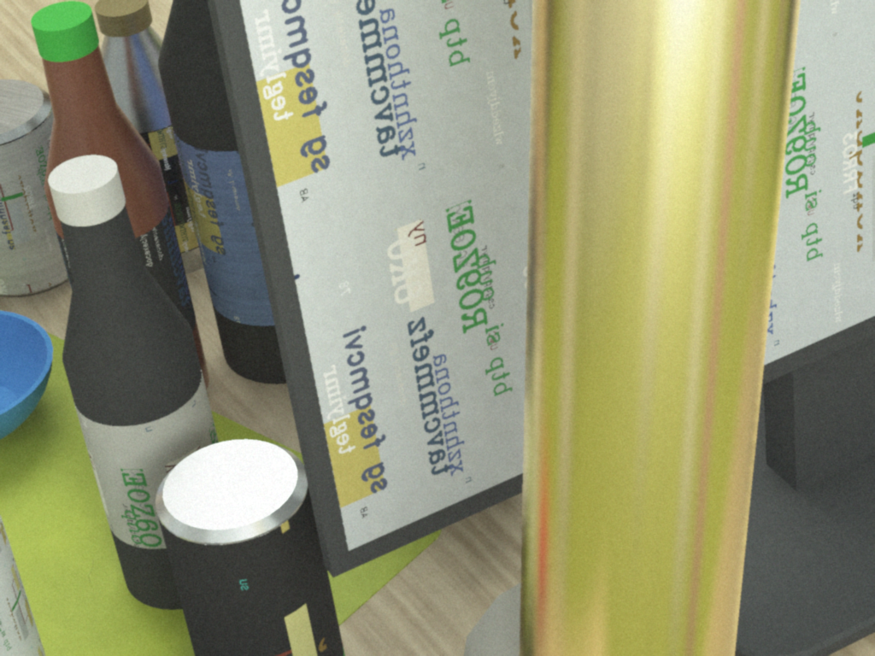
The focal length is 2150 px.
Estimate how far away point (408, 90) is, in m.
0.80
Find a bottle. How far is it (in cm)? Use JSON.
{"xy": [126, 371], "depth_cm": 95.1}
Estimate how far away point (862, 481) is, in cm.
103.5
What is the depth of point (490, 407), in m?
0.90
